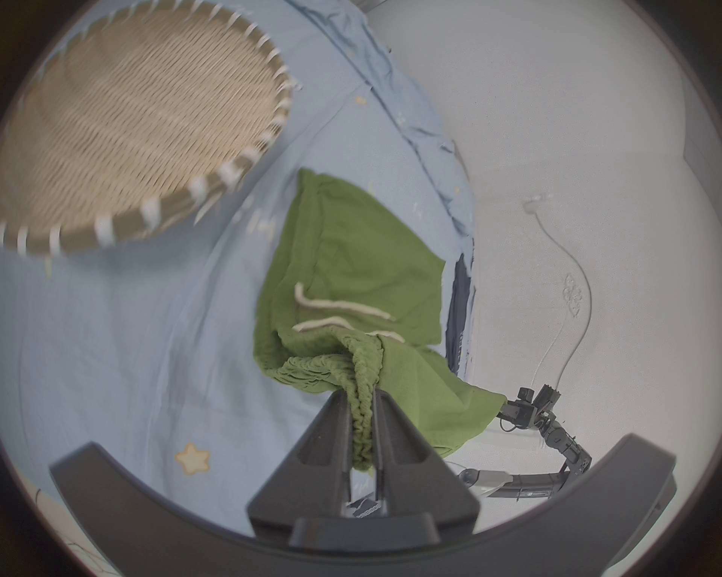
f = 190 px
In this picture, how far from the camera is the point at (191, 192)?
About 3.1 in.

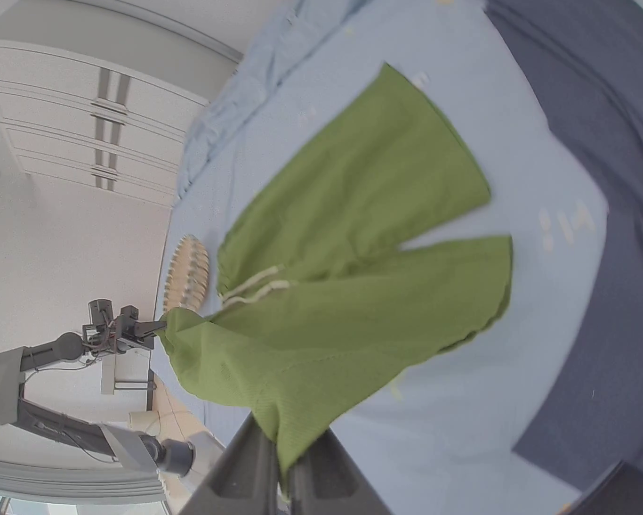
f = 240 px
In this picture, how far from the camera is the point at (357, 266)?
About 11.2 in.

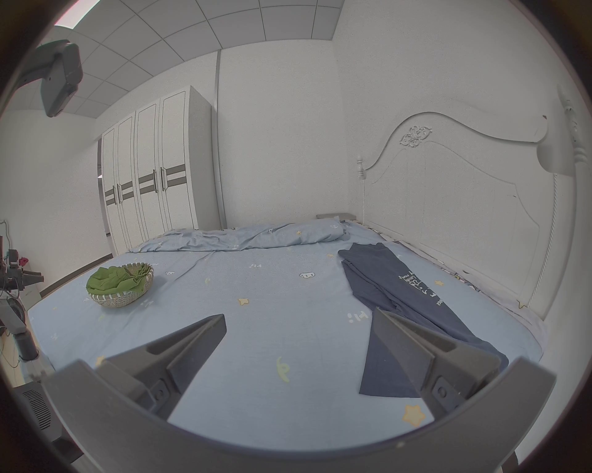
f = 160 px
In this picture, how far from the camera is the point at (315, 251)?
About 30.9 in.

